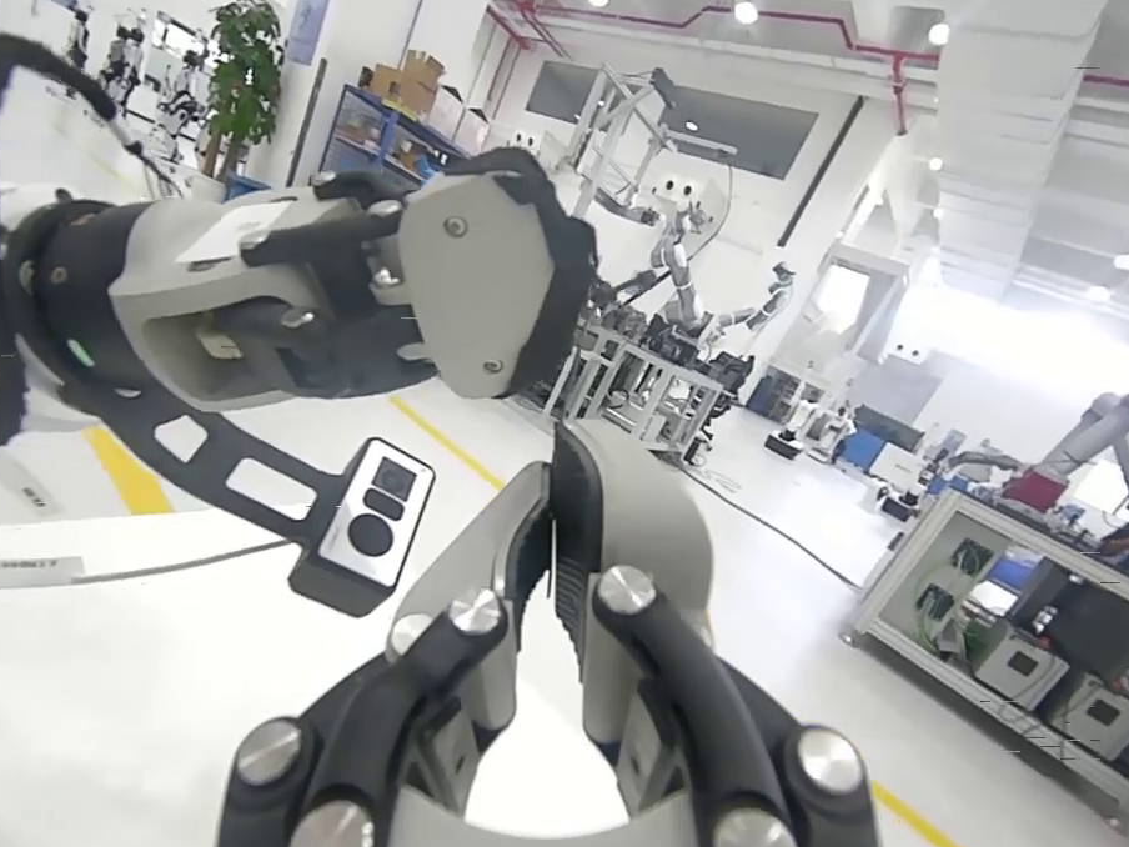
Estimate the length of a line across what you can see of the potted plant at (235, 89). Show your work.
Actual span ≈ 48.8 cm
Endpoints: (210, 87), (280, 93)
Apparent span = √((280 - 210)² + (93 - 87)²) = 70 px
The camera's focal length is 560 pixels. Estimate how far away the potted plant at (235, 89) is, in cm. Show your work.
Depth = focal length × actual span / apparent span = 560 × 48.8 / 70 = 390.4 cm
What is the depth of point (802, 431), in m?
6.56
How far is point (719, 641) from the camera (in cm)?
226.6
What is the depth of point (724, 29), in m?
5.88
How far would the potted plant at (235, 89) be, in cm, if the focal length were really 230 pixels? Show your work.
Depth = focal length × actual span / apparent span = 230 × 48.8 / 70 = 160.3 cm
